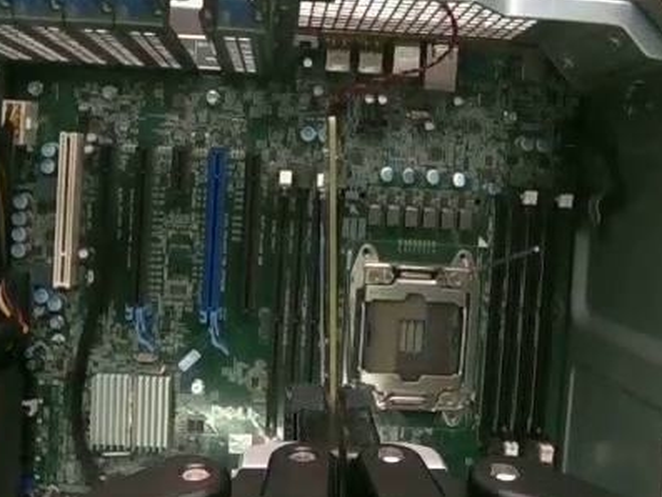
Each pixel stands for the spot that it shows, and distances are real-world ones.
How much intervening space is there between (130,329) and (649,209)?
28.1cm

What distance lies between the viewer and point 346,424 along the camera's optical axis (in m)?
0.14

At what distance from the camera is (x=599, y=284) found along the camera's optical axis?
1.211 feet

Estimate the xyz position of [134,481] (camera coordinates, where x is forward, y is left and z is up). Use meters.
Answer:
(0.098, 0.029, -0.035)

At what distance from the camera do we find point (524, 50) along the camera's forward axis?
35.1cm

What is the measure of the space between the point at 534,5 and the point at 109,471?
1.080 ft

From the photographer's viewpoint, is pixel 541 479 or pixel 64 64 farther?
pixel 64 64

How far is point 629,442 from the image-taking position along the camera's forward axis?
1.084 ft

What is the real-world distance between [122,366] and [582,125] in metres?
0.30

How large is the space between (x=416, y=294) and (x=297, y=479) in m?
0.28

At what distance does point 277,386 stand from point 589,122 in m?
0.23

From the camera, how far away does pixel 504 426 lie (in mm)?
392

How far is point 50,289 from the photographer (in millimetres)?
366

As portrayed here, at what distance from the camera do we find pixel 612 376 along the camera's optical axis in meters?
0.35

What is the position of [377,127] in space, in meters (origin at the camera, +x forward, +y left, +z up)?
(0.372, -0.026, 0.069)

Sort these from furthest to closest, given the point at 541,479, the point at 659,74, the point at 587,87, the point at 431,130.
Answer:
the point at 431,130 > the point at 587,87 > the point at 659,74 > the point at 541,479

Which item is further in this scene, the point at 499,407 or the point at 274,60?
the point at 499,407

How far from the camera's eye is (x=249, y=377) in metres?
0.38

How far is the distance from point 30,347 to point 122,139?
0.421 ft

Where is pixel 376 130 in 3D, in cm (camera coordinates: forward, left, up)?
(37.4, -2.5, 6.7)

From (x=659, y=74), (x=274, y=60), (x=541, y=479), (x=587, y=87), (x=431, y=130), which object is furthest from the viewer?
(x=431, y=130)

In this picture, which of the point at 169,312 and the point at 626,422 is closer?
the point at 626,422

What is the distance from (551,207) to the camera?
1.255 ft
